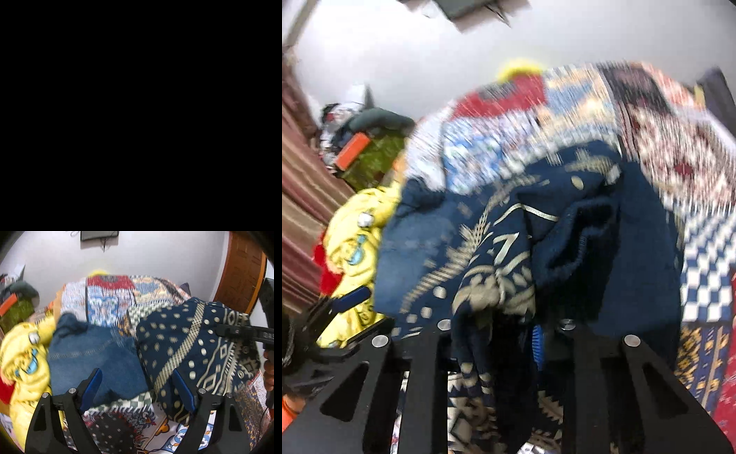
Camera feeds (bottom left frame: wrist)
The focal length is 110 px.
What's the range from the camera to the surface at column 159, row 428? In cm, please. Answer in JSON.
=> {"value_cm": 12.5}
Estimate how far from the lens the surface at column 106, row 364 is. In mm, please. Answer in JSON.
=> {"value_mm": 213}
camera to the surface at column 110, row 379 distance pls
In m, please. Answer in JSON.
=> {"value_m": 0.181}
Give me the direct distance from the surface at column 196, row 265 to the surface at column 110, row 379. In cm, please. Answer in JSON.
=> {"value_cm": 180.7}
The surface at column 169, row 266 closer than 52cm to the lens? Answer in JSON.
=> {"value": false}
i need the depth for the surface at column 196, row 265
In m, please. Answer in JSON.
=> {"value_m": 1.090}
